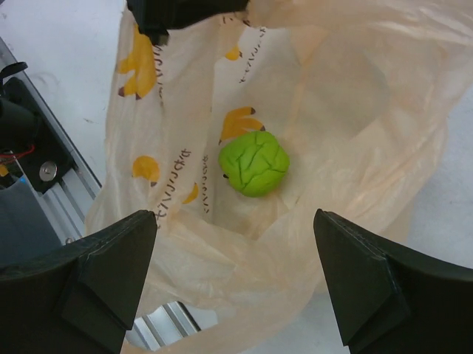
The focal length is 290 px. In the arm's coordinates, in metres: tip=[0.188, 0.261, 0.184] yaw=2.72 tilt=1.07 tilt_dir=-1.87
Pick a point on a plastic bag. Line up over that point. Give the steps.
Plastic bag: at (355, 82)
Going straight down, the gripper lands at: (268, 223)
Error right in the picture ≈ 0.103 m
Error up in the picture ≈ 0.158 m
Picture right, in the arm's axes = (cos(yaw), sin(yaw)) = (cos(2.72), sin(2.72)) = (-0.912, 0.409)
Picture up, in the arm's axes = (-sin(yaw), cos(yaw)) = (-0.409, -0.912)
Move = error right * picture right + error up * picture up = 0.103 * (-0.912, 0.409) + 0.158 * (-0.409, -0.912) = (-0.159, -0.102) m
New position = tip + move = (0.188, 0.261) + (-0.159, -0.102) = (0.029, 0.159) m
Length of the move = sqrt((-0.159)^2 + (-0.102)^2) = 0.189 m
Lined up before the move (within 0.02 m)? 0.189 >= 0.02, so no
